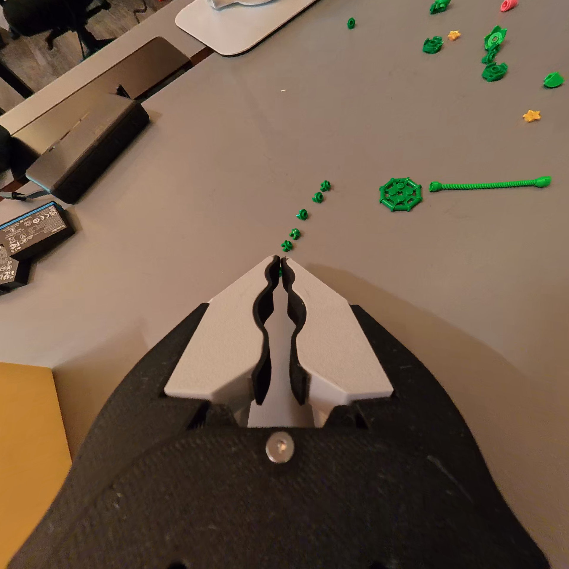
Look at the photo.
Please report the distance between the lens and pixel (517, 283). 5.6 inches
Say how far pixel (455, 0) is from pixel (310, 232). 11.4 inches
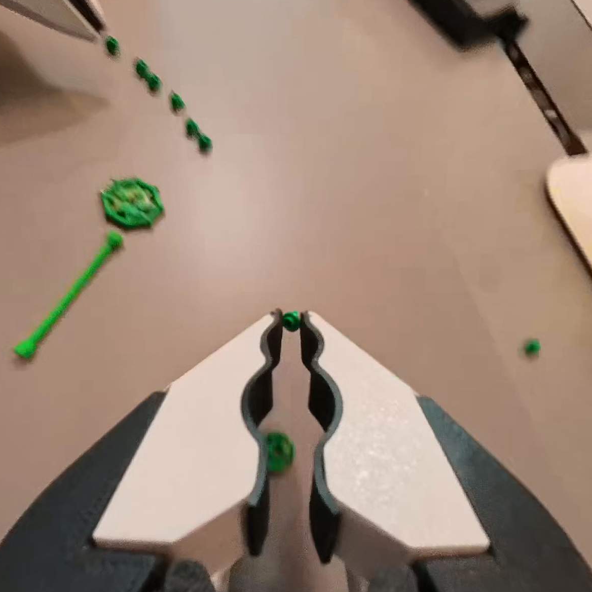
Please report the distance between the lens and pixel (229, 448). 3.0 inches
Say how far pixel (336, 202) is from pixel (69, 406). 6.8 inches
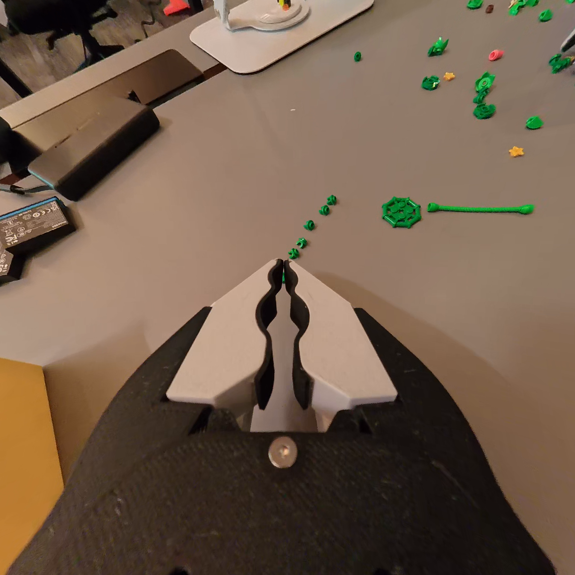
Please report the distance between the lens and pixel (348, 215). 7.8 inches
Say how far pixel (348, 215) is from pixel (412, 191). 2.3 inches
